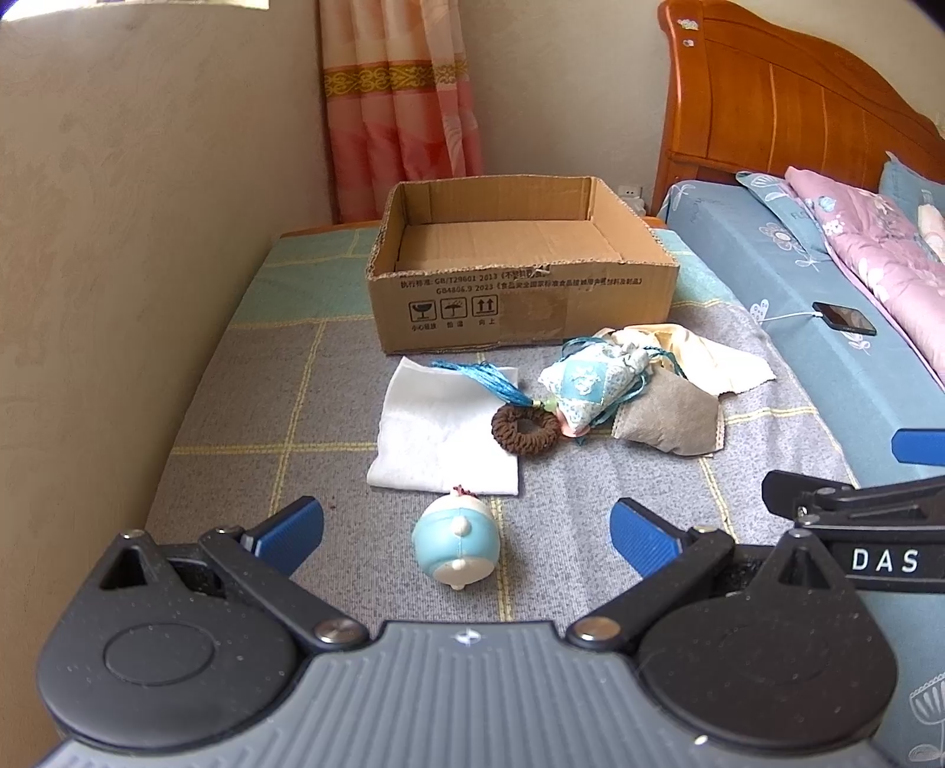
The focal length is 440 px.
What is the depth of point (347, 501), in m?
0.28
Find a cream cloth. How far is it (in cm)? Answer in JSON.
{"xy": [709, 358], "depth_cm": 34.3}
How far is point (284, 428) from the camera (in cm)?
32.0
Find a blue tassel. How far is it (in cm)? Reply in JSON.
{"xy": [488, 378], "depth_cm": 29.8}
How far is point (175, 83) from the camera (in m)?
0.27
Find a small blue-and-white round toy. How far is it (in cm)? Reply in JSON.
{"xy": [456, 547], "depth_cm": 20.7}
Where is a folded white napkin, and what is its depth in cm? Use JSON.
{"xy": [440, 438], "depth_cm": 30.2}
